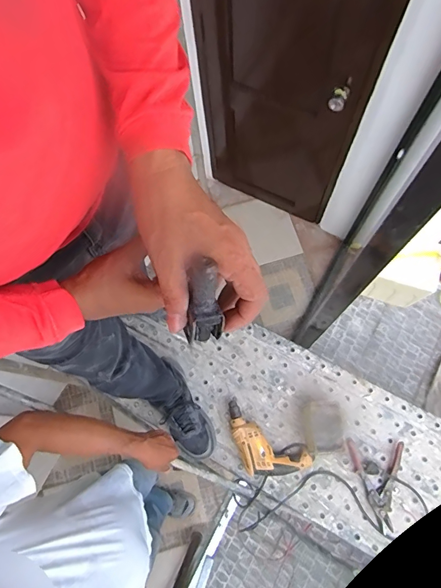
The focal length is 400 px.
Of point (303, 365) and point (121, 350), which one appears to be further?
point (303, 365)

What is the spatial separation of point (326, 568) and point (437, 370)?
109.6 centimetres

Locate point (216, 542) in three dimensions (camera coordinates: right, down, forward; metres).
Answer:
(-0.020, 1.149, 1.846)

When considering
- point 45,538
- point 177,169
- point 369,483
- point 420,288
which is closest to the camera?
point 177,169

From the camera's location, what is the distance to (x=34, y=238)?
0.319 meters

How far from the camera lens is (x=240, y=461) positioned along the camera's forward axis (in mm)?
1145

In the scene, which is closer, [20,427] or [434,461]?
[20,427]

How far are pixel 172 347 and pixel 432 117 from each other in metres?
1.092

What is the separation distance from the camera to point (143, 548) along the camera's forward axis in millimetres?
964

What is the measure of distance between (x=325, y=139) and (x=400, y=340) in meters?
1.128

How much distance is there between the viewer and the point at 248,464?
108.8 centimetres

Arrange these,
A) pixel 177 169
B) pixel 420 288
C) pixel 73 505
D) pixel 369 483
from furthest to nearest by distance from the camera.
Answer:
pixel 420 288 → pixel 369 483 → pixel 73 505 → pixel 177 169

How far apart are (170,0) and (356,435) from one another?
1.138 m

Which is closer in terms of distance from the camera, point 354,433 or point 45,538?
point 45,538

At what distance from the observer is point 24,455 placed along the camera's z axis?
768mm

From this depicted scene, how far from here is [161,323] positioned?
1.304 meters

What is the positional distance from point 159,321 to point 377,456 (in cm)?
76.1

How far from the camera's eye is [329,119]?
1703 millimetres

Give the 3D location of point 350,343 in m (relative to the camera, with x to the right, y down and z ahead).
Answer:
(0.700, 0.268, 2.151)

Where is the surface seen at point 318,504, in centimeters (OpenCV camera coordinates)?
(26.8, 57.8, 109.4)

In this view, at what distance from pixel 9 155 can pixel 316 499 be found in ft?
3.756

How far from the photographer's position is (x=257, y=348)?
4.085ft

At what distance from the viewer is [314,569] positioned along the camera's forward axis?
1.818 m
